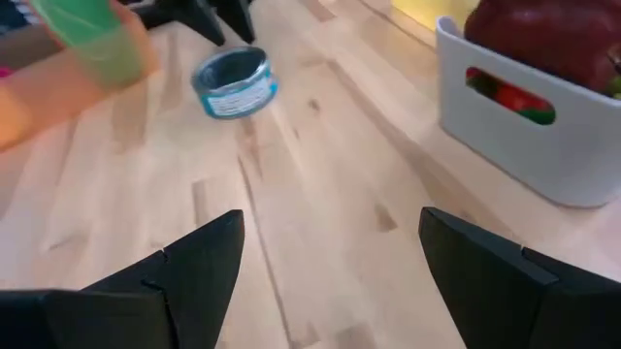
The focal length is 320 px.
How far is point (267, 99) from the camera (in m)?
0.32
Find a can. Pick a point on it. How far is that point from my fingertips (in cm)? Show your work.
Where the fingertips would meet: pixel (339, 225), depth ≈ 10.9 cm
Can: pixel (233, 82), depth ≈ 30.7 cm
Forward = object depth − fingertip depth = 30.7 − 10.9 = 19.8 cm
Right of the fingertips ≈ -8.4 cm
Down from the fingertips ≈ -10.6 cm
Straight-line distance = √(forward² + right² + down²) = √(19.8² + (-8.4)² + (-10.6)²) = 24.0 cm
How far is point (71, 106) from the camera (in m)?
0.39
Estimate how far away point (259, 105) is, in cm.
31.8
